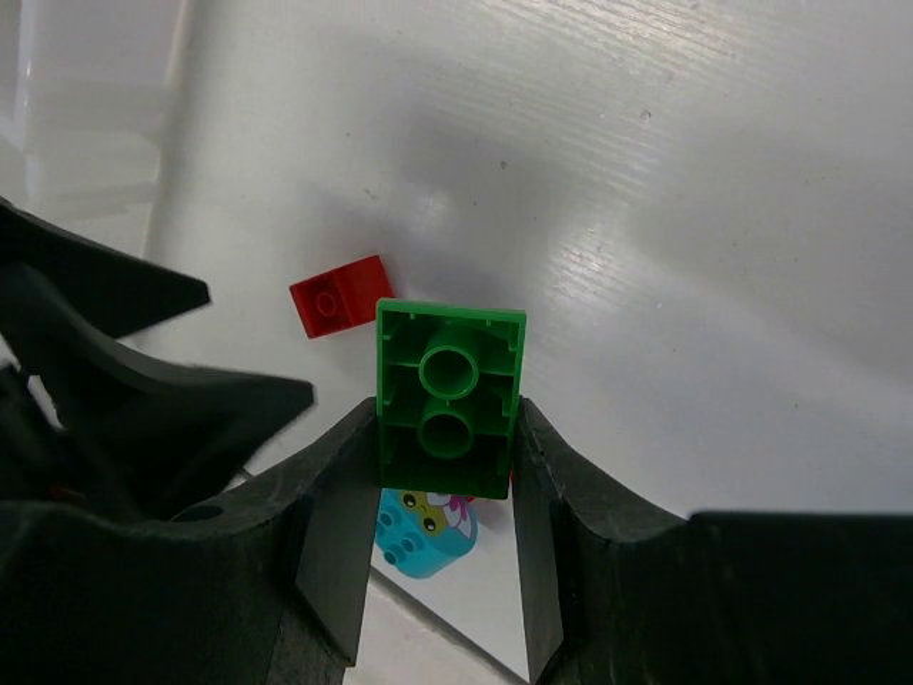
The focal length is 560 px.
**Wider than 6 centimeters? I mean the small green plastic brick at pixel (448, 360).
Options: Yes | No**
No

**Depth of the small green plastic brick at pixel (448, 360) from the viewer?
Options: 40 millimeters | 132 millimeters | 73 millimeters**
132 millimeters

